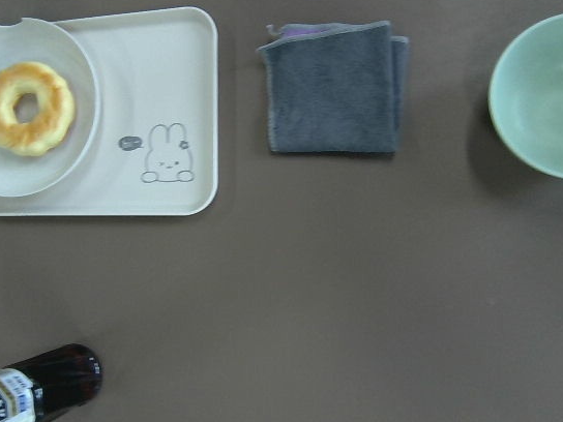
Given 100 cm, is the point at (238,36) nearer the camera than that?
Yes.
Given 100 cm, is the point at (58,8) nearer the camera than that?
Yes.
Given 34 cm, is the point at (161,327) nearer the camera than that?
No.
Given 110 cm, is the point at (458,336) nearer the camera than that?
Yes.
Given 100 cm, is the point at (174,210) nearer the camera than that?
Yes.
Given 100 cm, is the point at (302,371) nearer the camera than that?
Yes.
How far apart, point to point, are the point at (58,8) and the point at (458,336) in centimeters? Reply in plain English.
Looks like 55.7 cm.
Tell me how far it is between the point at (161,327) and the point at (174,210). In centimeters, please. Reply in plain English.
That's roughly 12.3 cm.
